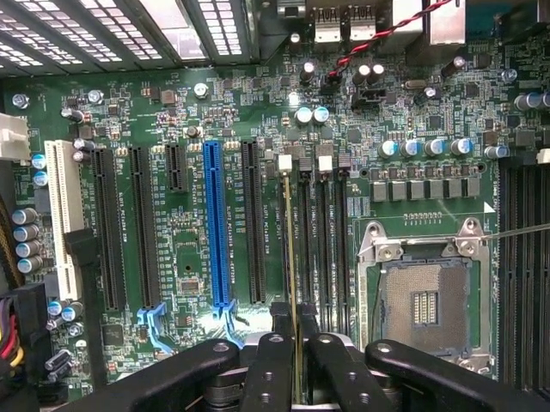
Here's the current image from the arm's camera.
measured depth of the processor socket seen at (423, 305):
195 millimeters
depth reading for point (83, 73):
186 millimeters
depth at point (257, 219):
190 millimeters
